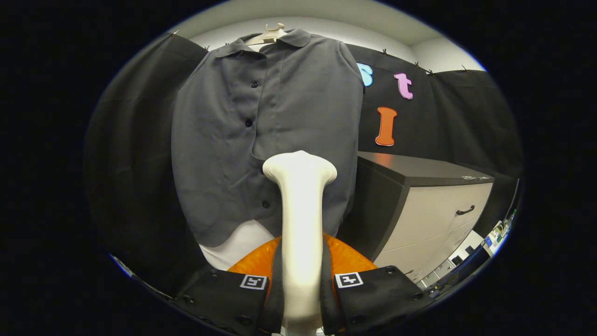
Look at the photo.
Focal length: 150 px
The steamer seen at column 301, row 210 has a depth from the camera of 5.1 inches.
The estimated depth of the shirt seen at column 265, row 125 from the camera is 10.5 inches.
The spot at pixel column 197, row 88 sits 9.7 inches from the camera.
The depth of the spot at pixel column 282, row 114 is 10.4 inches.
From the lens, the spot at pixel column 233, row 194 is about 11.1 inches away.
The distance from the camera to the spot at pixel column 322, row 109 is 10.3 inches.
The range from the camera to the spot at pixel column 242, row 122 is 10.6 inches.
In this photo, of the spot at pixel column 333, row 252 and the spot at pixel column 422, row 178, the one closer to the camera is the spot at pixel column 333, row 252.
